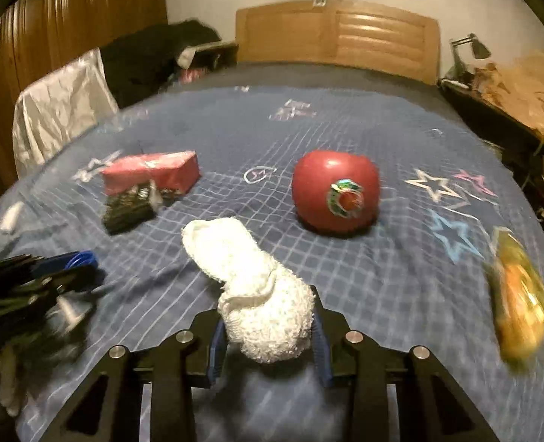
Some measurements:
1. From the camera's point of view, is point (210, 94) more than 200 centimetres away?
No.
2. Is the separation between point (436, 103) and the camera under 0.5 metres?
No.
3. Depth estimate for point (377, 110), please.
~49.8 centimetres.
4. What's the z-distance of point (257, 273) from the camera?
~9.8 centimetres.
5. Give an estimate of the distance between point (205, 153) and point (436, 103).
~97.5 centimetres.
